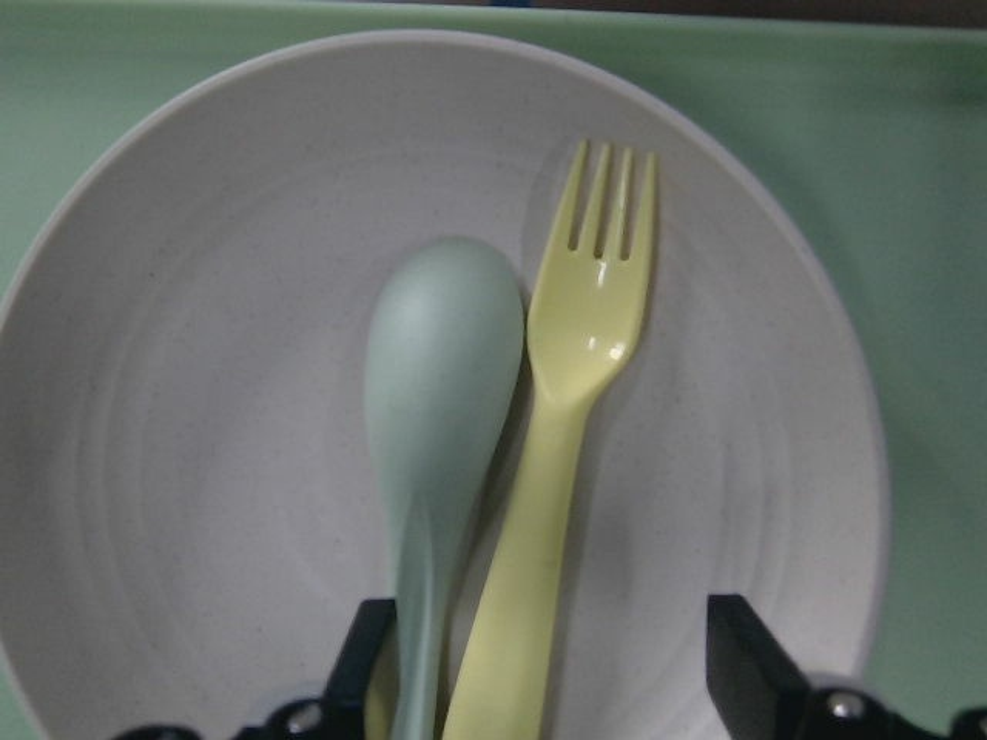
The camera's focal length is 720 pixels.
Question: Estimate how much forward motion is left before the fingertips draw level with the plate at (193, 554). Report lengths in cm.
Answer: 2.1 cm.

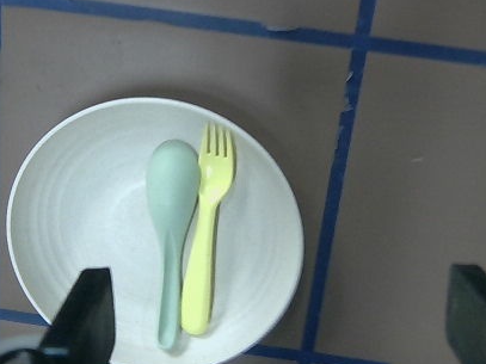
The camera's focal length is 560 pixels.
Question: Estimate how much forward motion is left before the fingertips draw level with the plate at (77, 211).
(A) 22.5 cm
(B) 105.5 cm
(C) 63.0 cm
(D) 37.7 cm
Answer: (A)

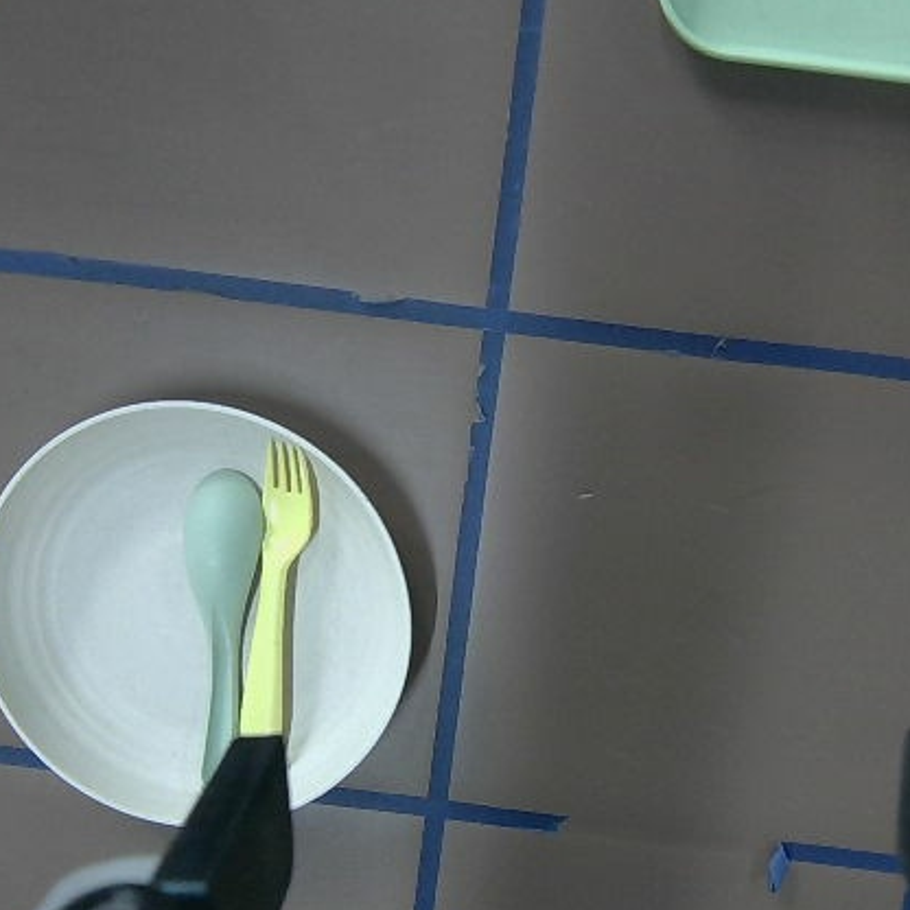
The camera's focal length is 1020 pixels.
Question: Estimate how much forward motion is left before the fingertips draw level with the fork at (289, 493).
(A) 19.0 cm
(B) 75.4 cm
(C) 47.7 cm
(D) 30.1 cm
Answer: (D)

